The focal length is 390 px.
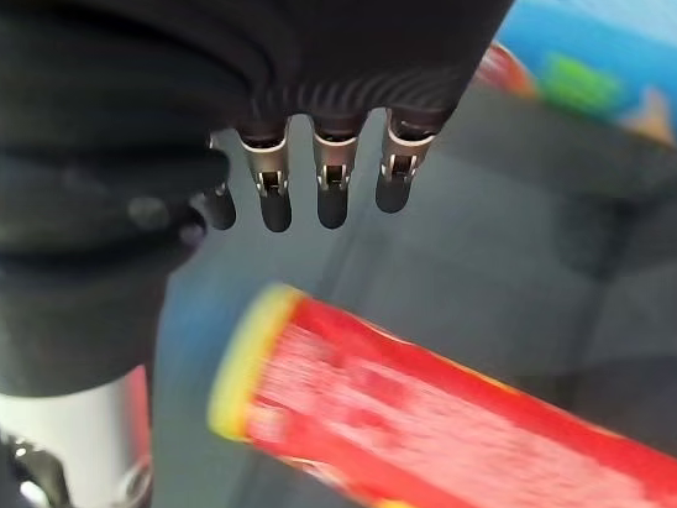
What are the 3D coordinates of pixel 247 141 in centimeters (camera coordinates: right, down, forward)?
(-3.0, -3.7, 12.8)

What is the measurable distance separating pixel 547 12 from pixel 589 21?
0.016 meters

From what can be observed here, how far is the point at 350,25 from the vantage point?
6.4 centimetres

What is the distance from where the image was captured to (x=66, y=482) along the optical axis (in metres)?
0.055

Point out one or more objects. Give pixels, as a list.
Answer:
- red can (470, 443)

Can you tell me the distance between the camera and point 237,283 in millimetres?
358

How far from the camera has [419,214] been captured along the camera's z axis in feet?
1.178

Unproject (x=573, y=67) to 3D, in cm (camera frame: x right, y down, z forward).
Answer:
(9.8, -7.8, 17.8)

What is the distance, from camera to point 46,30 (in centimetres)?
3.8

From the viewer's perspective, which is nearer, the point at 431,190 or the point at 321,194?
the point at 321,194

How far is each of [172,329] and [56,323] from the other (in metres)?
0.335

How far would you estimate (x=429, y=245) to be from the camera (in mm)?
353

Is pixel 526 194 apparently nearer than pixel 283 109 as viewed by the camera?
No

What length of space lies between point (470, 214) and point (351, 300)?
0.128 m

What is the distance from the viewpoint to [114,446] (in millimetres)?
59

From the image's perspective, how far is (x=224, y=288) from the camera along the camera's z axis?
358 mm

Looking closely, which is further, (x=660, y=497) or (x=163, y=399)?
(x=163, y=399)

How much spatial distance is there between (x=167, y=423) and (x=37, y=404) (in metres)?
0.335
